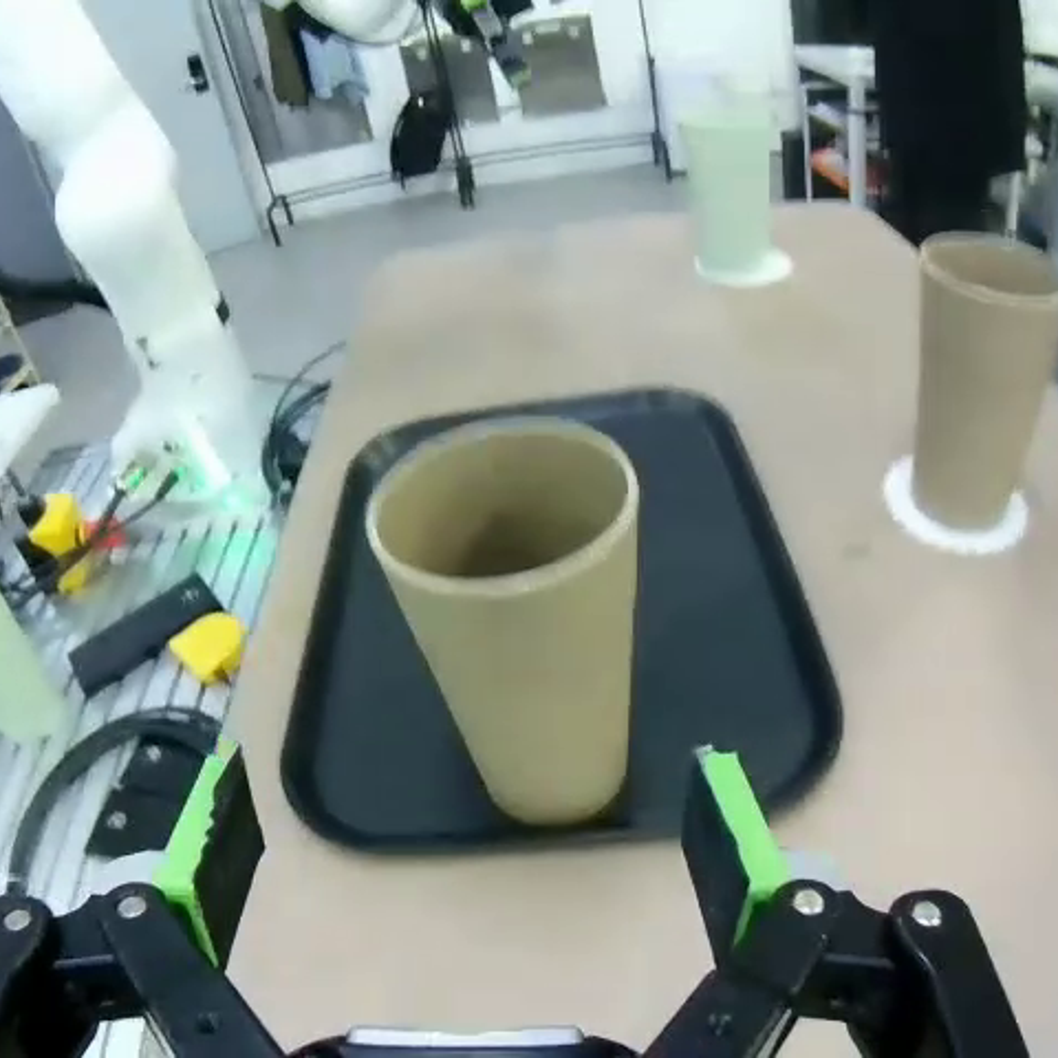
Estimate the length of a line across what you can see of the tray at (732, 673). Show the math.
True size: about 26.1 cm
Edge pixels: (305, 654), (802, 595)
Size in pixels = sqrt((802 - 305)^2 + (654 - 595)^2) = 500 px
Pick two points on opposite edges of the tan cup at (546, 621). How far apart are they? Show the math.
True size: about 7.3 cm
Edge pixels: (408, 621), (631, 621)
Size in pixels = 631 - 408 = 223 px
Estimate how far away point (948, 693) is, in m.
0.33
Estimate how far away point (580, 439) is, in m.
0.27
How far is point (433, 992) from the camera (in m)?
0.29
